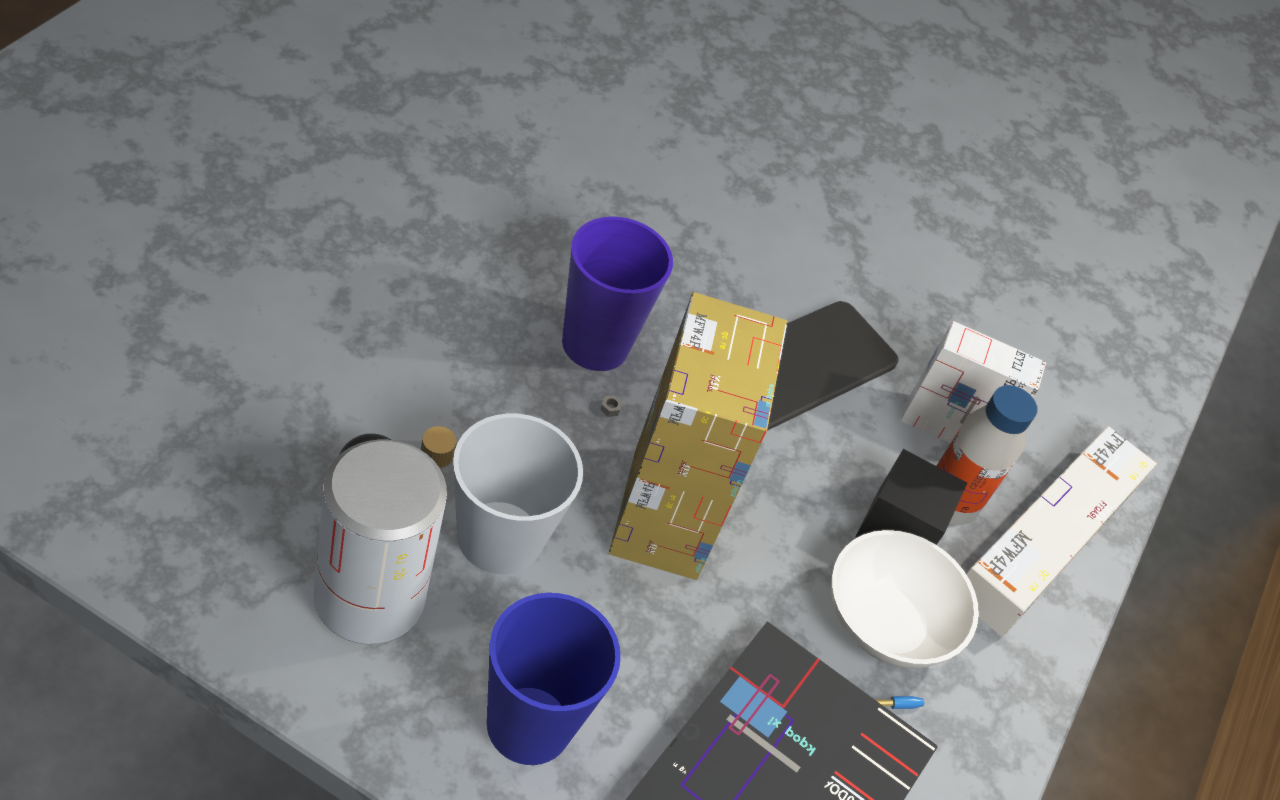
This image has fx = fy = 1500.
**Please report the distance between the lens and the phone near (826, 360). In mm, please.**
1095

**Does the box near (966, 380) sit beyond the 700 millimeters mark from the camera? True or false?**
true

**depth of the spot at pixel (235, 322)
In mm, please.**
1011

